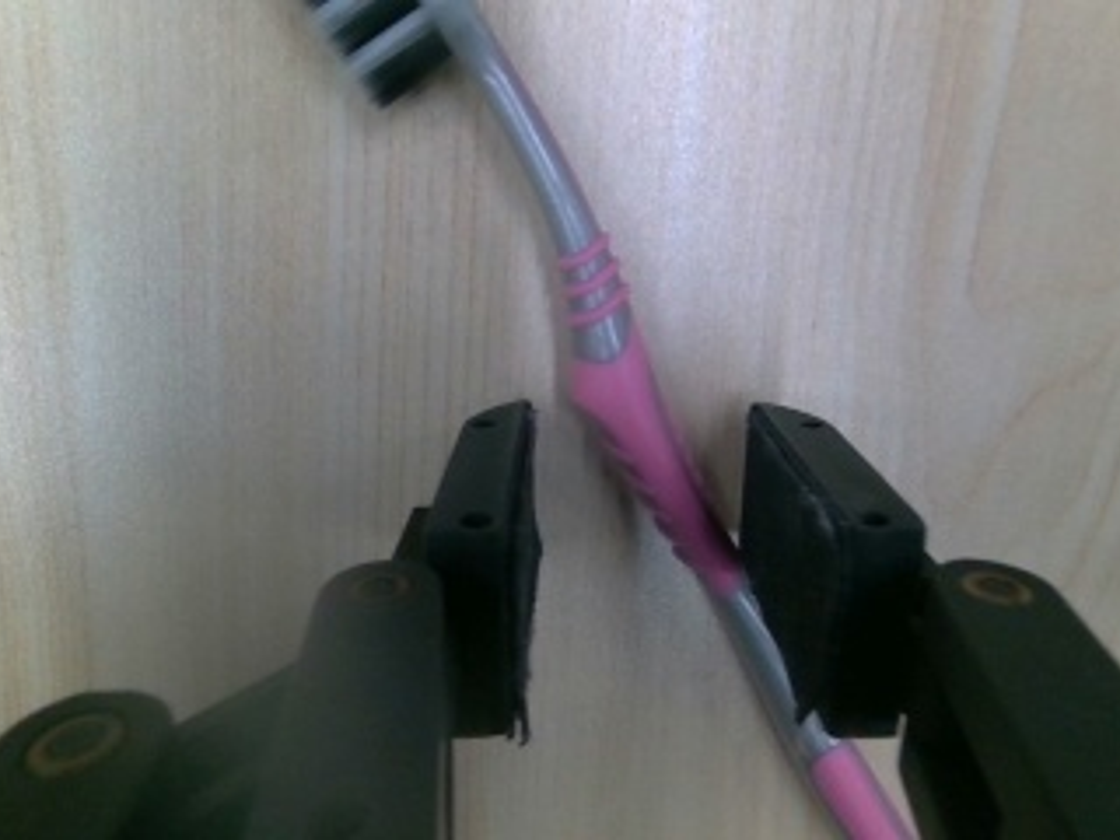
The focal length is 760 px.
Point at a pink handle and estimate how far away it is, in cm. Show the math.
Pixel: (617, 397)
Opposite edges: (604, 362), (703, 586)
Apparent size = sqrt((703 - 604)^2 + (586 - 362)^2) = 245 px
Physical size: about 3.1 cm
Distance from the camera = focal length * physical size / apparent size = 760 * 3.1 / 245 = 9.6 cm
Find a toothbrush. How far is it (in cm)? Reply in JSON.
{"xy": [400, 36], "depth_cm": 8.7}
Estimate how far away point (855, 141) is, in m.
0.10
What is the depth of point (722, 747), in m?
0.12
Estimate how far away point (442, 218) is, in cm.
10.1
